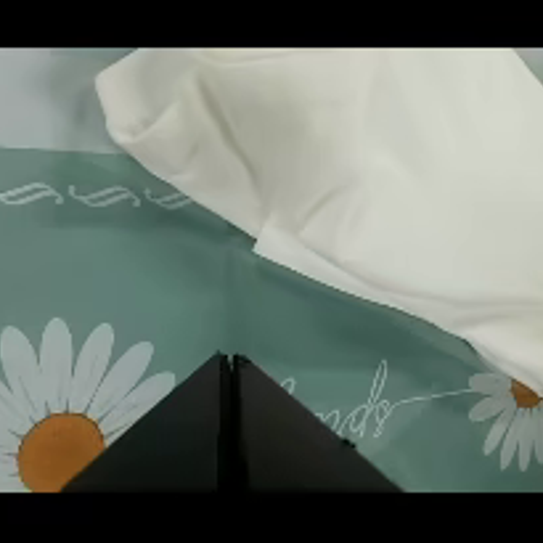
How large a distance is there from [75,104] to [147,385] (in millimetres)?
130

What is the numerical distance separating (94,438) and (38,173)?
0.391 ft

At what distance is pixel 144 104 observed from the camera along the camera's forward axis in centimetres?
28.2

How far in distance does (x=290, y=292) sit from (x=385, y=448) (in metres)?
0.12

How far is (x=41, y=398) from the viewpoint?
269 mm

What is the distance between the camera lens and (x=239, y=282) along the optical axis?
31.9cm

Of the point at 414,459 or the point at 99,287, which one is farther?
the point at 414,459

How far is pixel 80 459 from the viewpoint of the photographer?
0.28 metres

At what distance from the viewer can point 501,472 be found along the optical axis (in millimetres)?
429

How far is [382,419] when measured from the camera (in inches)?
14.68

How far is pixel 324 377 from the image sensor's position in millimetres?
350

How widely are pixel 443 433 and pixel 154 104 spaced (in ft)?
0.86

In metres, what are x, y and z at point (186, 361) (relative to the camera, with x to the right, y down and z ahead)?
(-0.041, 0.044, 0.305)

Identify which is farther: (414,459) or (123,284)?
(414,459)

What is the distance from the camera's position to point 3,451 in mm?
261

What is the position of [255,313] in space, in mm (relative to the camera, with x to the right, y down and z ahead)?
(-8, 22, 325)

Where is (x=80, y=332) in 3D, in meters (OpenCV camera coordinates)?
(-0.084, 0.027, 0.277)

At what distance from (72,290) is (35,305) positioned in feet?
0.06

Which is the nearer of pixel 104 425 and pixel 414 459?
pixel 104 425

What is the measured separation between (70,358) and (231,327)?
81 millimetres

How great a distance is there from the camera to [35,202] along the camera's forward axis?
265 mm
